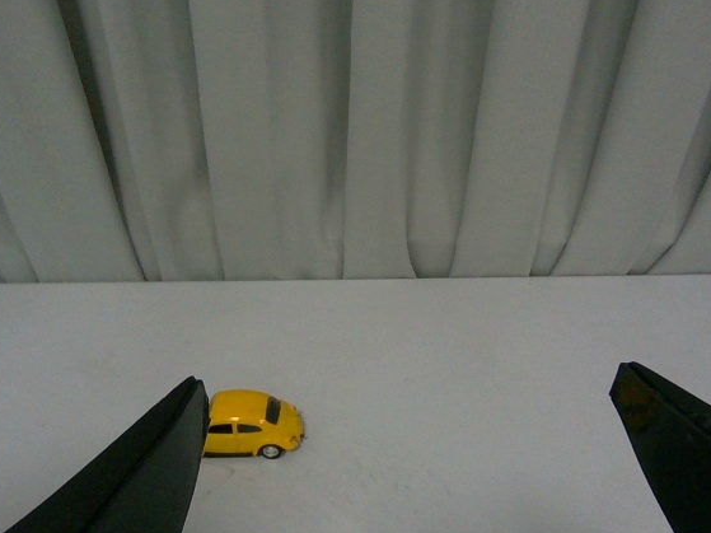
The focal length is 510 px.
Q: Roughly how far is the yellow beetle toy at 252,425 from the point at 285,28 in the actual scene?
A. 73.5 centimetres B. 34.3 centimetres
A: B. 34.3 centimetres
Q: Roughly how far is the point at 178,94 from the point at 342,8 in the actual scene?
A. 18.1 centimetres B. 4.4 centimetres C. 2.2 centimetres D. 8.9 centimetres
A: A. 18.1 centimetres
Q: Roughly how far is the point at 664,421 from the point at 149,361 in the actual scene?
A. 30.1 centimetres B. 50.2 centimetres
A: B. 50.2 centimetres
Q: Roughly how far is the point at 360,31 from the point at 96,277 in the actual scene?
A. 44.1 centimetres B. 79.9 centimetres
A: A. 44.1 centimetres
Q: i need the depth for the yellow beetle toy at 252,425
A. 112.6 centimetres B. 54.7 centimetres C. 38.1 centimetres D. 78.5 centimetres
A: C. 38.1 centimetres
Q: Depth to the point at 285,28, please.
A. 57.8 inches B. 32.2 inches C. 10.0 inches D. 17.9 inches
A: D. 17.9 inches
